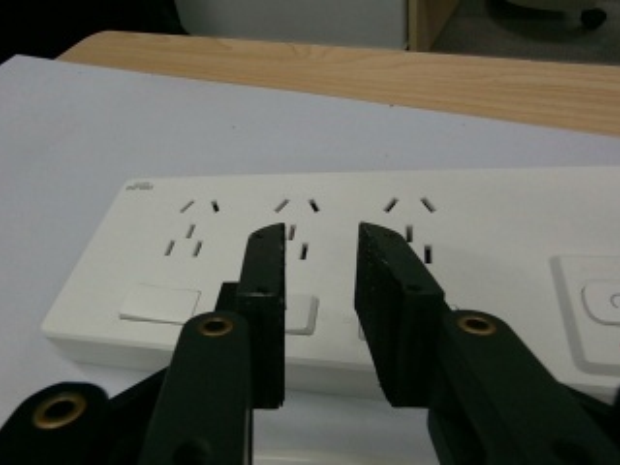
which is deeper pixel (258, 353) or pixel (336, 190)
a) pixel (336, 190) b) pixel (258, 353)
a)
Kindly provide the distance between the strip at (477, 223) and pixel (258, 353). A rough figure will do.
4 in.
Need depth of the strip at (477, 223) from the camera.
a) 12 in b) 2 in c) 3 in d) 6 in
d)
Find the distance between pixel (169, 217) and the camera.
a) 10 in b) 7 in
b)
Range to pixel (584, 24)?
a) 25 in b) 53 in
b)
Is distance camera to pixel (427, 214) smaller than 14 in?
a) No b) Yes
b)
